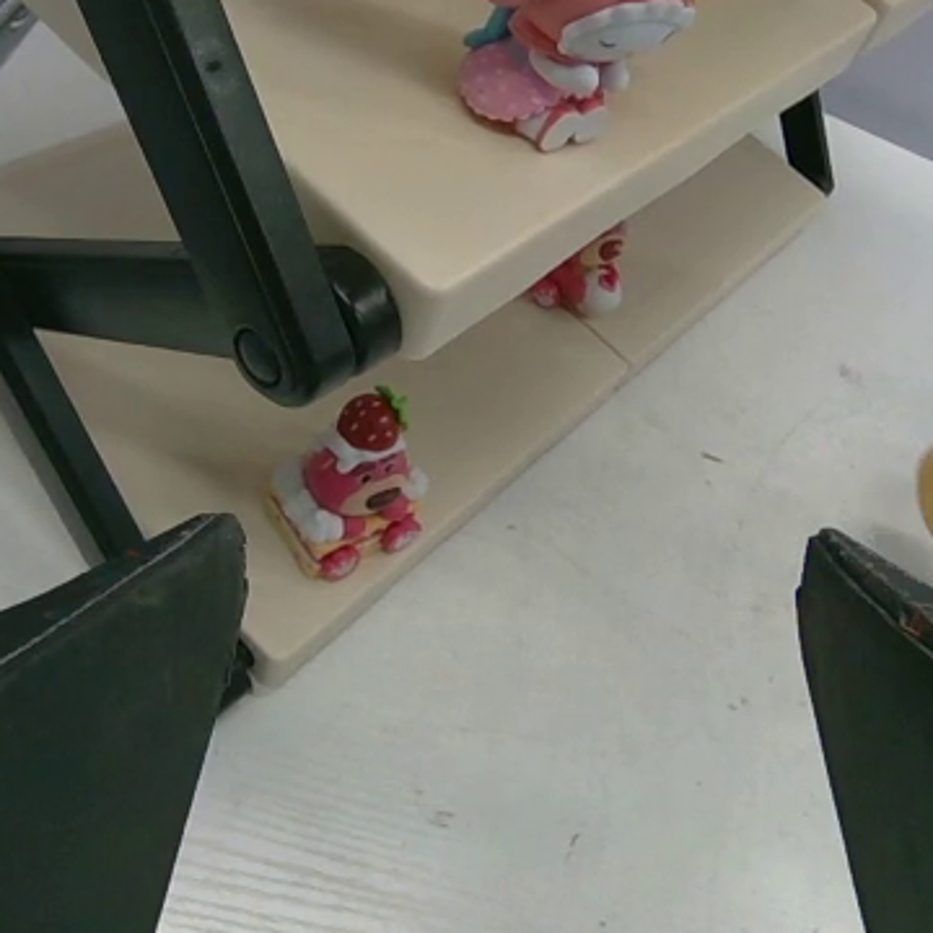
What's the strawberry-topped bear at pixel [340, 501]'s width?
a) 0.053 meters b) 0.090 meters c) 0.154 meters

a) 0.053 meters

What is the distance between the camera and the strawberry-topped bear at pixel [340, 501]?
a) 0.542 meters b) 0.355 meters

b) 0.355 meters

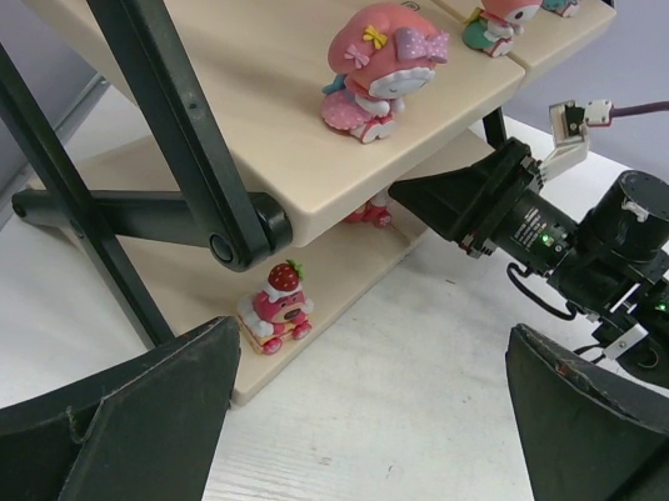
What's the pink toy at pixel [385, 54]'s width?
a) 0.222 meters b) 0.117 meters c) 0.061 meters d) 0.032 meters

d) 0.032 meters

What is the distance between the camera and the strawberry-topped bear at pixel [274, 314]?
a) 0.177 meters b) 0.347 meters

b) 0.347 meters

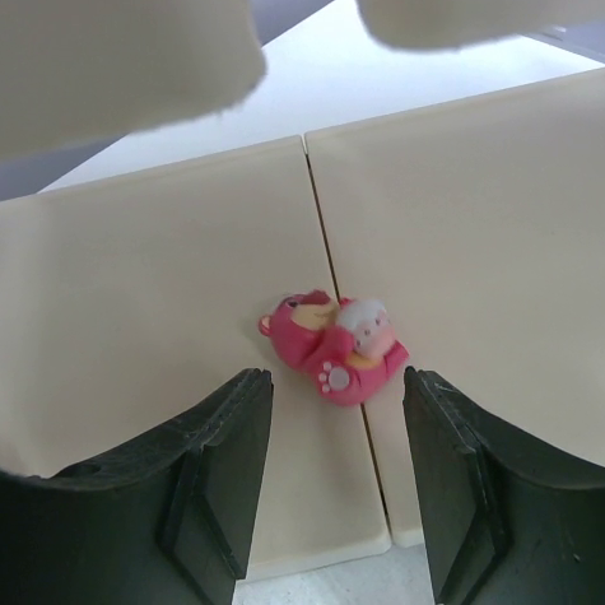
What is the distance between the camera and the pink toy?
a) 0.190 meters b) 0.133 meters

a) 0.190 meters

